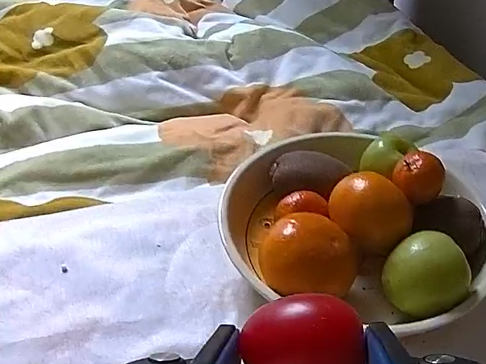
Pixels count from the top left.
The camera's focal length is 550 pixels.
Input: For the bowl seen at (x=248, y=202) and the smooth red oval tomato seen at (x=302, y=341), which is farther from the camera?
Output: The bowl
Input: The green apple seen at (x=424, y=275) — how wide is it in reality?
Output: About 5 cm
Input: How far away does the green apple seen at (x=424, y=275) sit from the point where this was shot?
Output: About 33 cm
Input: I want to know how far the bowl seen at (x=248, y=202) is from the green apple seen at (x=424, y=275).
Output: About 15 cm
